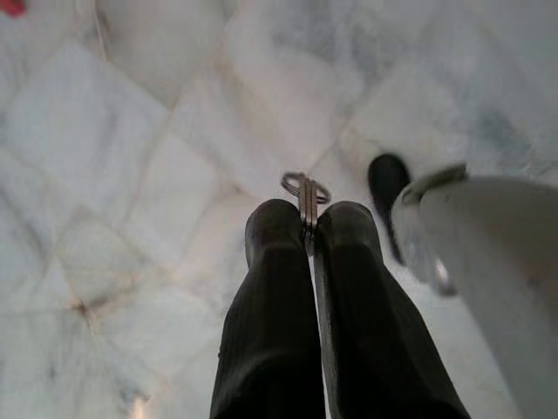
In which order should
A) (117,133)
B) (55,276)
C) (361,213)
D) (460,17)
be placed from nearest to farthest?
(361,213), (460,17), (117,133), (55,276)

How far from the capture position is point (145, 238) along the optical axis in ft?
2.392

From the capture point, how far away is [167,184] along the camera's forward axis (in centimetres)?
69.4

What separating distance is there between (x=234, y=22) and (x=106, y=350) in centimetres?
75.4

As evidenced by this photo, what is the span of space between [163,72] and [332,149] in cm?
34.3

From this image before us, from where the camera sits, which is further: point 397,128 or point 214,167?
point 214,167

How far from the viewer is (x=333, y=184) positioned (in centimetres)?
63.9

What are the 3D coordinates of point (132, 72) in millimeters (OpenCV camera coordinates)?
(-282, -258, 661)

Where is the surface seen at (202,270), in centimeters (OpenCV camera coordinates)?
(-16.3, 12.3, 72.0)

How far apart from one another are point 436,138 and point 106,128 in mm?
616

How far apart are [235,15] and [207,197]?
0.329 metres

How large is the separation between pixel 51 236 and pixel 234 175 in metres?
0.453

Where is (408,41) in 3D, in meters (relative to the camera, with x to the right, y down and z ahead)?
(0.205, -0.274, 0.574)

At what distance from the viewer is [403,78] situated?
23.05 inches

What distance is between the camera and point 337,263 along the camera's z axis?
0.072 meters

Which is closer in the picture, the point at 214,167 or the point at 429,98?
the point at 429,98

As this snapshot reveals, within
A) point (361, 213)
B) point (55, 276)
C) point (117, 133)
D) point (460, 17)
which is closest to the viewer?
point (361, 213)

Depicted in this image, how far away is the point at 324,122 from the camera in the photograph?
2.036 feet

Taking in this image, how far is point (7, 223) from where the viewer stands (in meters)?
0.796

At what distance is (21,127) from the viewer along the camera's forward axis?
738mm

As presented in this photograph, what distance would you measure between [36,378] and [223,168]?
2.424 feet

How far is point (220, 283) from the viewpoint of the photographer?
28.32 inches

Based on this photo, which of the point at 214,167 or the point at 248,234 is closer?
the point at 248,234
